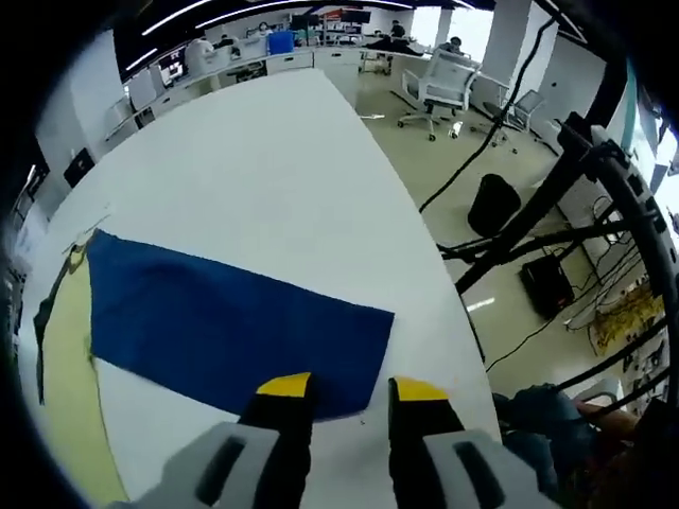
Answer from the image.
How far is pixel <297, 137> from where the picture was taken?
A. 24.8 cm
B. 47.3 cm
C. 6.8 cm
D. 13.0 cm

A.

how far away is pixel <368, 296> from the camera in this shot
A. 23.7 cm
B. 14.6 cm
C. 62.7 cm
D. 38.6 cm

B.

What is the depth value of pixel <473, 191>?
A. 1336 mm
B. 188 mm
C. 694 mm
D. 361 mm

A.

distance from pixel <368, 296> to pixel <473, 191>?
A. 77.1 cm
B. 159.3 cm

B.

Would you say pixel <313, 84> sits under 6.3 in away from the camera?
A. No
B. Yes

A.

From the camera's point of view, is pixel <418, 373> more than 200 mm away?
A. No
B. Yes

A.

